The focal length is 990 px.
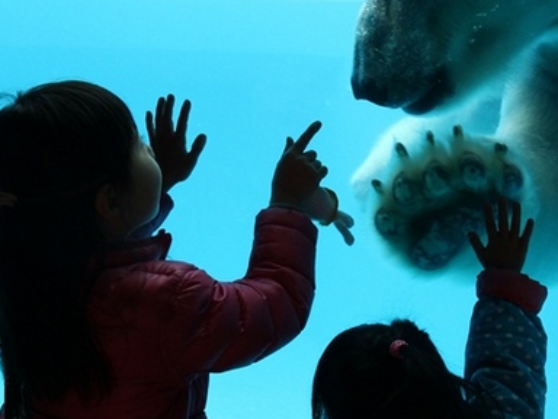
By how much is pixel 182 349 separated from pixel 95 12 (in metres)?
7.61

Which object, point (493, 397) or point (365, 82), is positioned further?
point (365, 82)

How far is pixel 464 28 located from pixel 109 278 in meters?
0.84

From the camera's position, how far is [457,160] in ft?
5.18

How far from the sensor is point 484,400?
1111mm

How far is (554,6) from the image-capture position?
1788 mm

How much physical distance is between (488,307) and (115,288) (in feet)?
1.45

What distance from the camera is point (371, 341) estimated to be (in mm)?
1026

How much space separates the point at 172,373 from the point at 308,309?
174 mm

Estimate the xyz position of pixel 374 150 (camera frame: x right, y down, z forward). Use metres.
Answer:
(0.20, -0.12, 2.02)

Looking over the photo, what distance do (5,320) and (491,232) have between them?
1.94ft

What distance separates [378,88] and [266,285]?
544 millimetres

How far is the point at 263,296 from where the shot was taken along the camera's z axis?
44.9 inches

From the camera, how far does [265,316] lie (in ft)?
3.70

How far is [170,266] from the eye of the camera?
1.15 metres

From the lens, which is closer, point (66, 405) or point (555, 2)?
point (66, 405)

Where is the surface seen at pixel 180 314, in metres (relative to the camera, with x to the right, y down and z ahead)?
(-0.11, 0.12, 1.11)

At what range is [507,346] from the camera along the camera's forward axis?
3.80ft

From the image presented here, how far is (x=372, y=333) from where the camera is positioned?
104 centimetres

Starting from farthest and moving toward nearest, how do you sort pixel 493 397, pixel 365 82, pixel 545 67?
pixel 545 67
pixel 365 82
pixel 493 397

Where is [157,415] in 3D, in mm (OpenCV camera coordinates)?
(-141, 243, 1187)

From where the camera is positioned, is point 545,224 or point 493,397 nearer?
point 493,397

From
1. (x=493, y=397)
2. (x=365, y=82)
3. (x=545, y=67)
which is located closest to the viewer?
(x=493, y=397)
